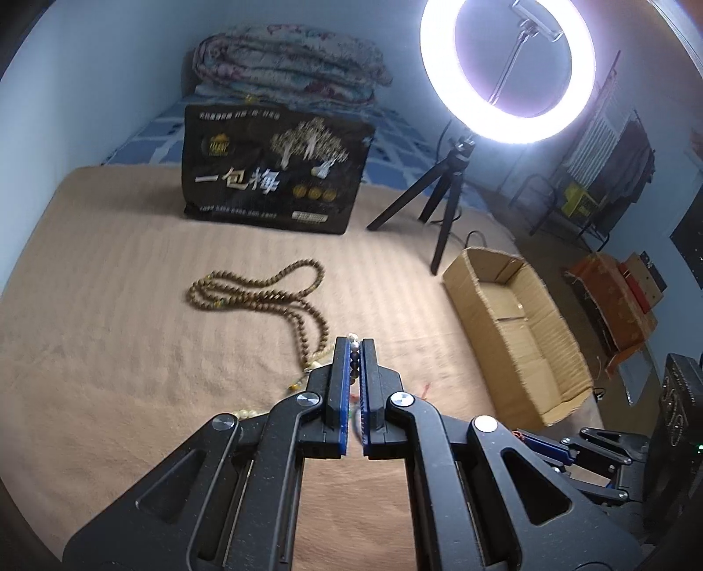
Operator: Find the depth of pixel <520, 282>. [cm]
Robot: I'd say 40.8 cm.
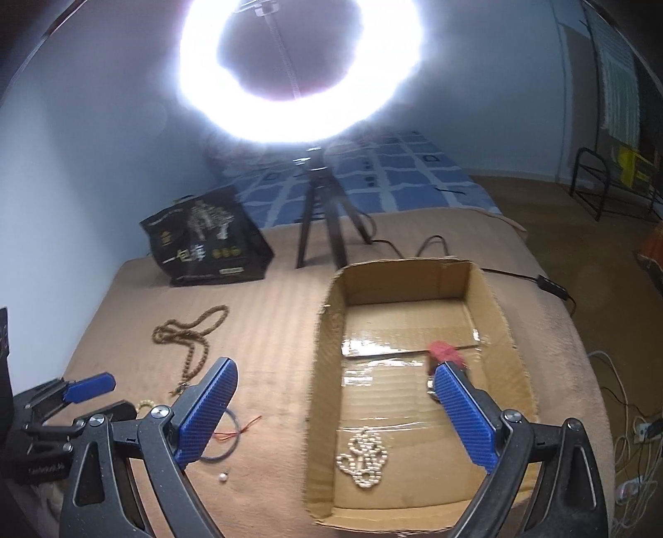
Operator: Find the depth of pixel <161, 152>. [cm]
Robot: I'd say 67.7 cm.
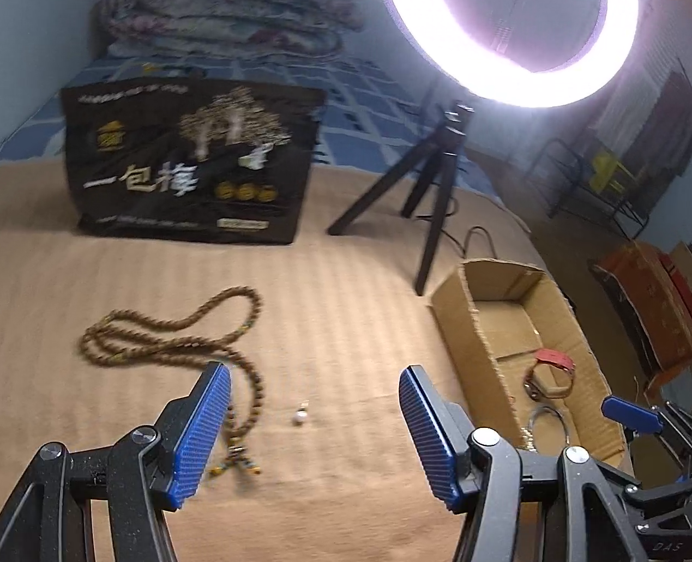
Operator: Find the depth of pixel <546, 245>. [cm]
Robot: I'd say 136.5 cm.
